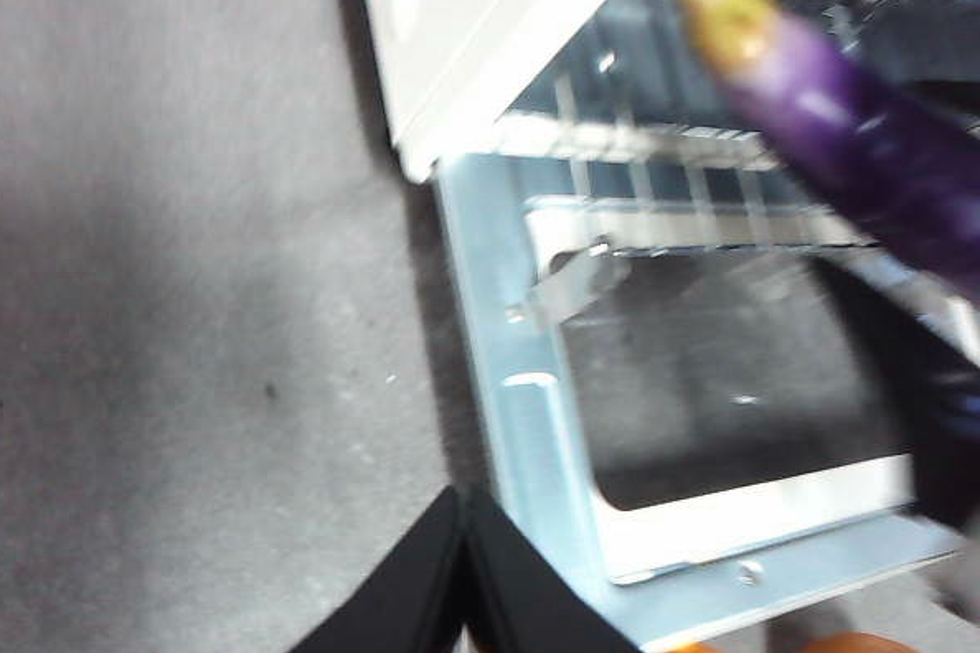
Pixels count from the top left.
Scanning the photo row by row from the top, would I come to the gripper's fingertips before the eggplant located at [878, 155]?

No.

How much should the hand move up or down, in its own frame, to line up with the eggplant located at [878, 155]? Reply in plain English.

Roughly 43 millimeters up.

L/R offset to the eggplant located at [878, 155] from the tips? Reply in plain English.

Best guess: 110 millimeters to the right.

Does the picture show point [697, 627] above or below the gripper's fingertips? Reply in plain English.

Point [697, 627] appears below the gripper's fingertips in the picture.

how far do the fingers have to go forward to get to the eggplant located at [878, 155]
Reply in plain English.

Around 100 millimeters forward.

